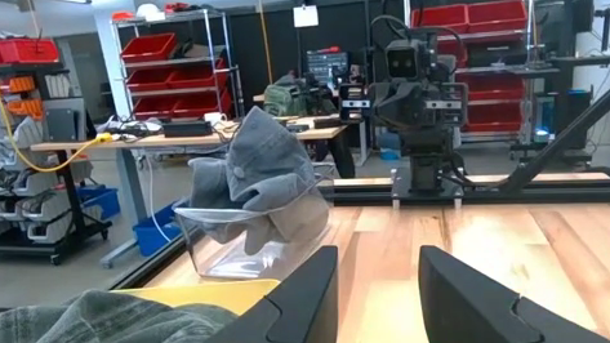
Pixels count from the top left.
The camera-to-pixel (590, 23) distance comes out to 3.4 m.
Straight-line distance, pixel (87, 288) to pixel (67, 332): 2.6 m.
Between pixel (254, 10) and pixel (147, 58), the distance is 1.1 m.
